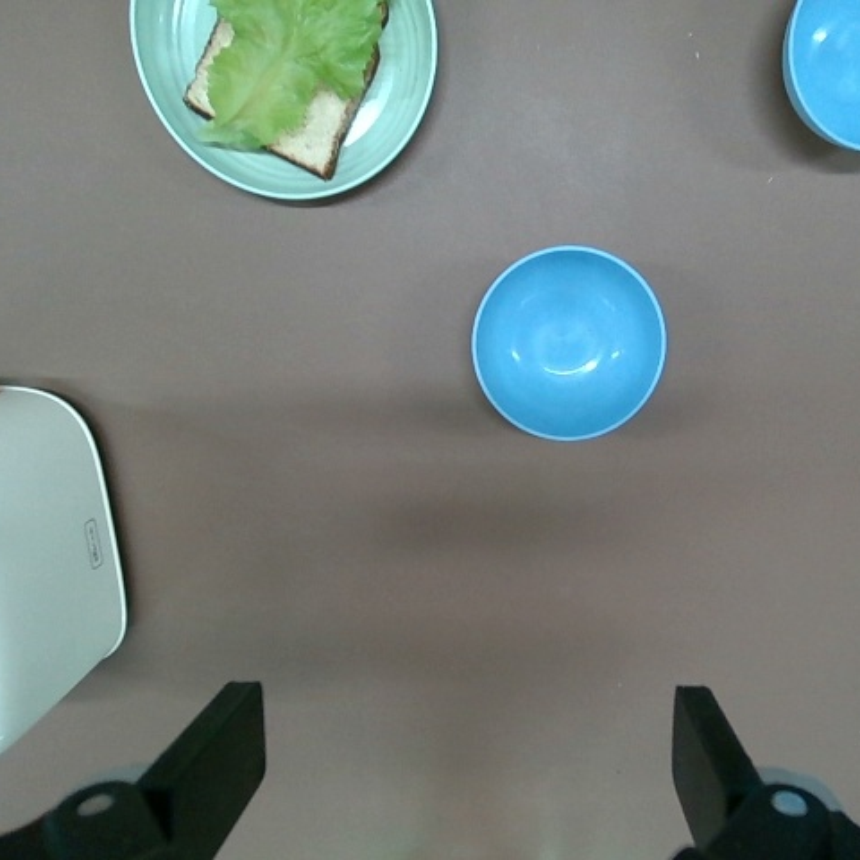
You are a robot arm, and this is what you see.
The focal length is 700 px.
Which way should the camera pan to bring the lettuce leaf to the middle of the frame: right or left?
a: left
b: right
a
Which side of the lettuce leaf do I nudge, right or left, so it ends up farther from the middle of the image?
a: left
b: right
b
